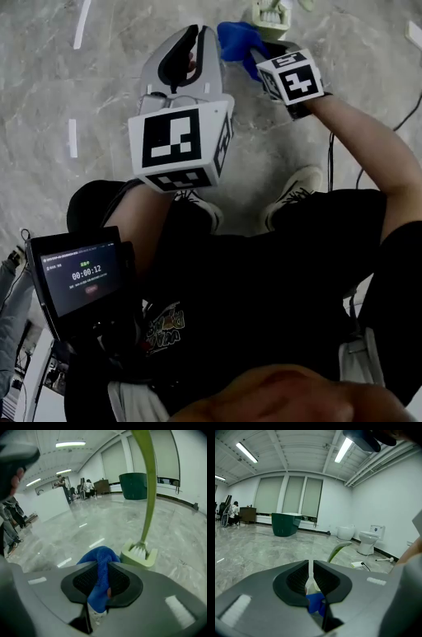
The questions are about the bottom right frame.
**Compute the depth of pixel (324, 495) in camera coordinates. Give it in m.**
2.452 m

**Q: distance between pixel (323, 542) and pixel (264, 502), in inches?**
129.7 in

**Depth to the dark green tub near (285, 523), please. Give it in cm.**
115.6 cm

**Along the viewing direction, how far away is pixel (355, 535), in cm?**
231.7 cm

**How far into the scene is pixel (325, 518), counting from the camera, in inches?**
104.6 in

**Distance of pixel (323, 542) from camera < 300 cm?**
yes

